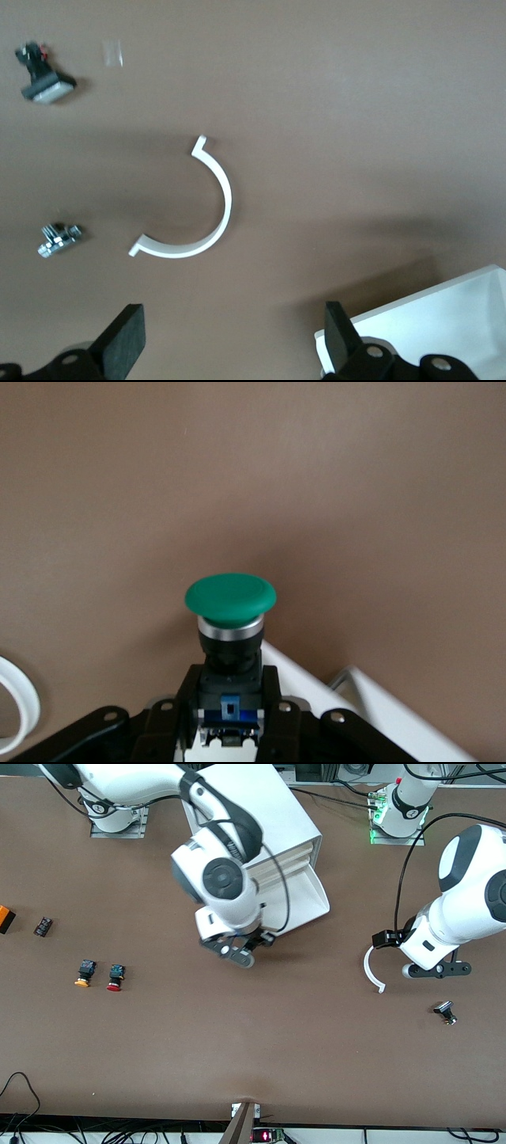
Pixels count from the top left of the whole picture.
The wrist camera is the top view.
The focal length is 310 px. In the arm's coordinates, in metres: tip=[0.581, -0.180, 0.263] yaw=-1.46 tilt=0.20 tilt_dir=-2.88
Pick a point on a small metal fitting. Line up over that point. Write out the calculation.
Small metal fitting: at (57, 239)
Where the gripper would land: (241, 183)
Error right in the picture ≈ -0.254 m
Error up in the picture ≈ -0.068 m
Picture right, in the arm's axes = (cos(yaw), sin(yaw)) = (cos(-1.46), sin(-1.46)) = (0.111, -0.994)
Picture up, in the arm's axes = (-sin(yaw), cos(yaw)) = (0.994, 0.111)
Move = error right · picture right + error up · picture up = -0.254 · (0.111, -0.994) + (-0.068) · (0.994, 0.111) = (-0.096, 0.245) m
Target = tip + move = (0.581, -0.180) + (-0.096, 0.245) = (0.485, 0.065) m
Distance to move = √((-0.096)² + 0.245²) = 0.263 m
Lined up before the move (within 0.02 m)? 0.263 ≥ 0.02, so no
